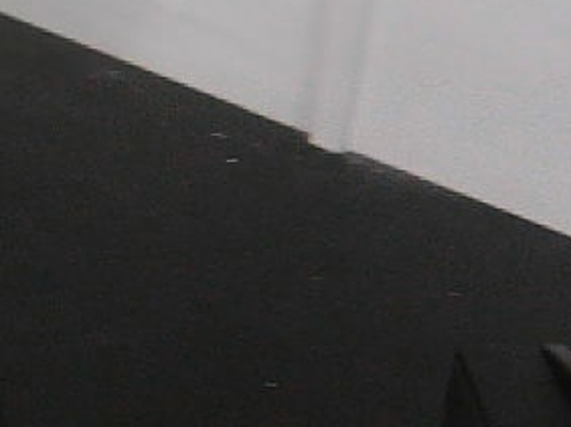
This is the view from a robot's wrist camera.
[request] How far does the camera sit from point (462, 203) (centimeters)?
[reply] 72.8
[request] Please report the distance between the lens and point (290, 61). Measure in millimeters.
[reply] 774
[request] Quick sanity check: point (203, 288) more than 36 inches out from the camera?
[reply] no
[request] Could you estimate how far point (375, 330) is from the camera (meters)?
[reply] 0.579
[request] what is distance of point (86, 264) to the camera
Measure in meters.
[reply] 0.588
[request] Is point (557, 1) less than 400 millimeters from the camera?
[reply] no
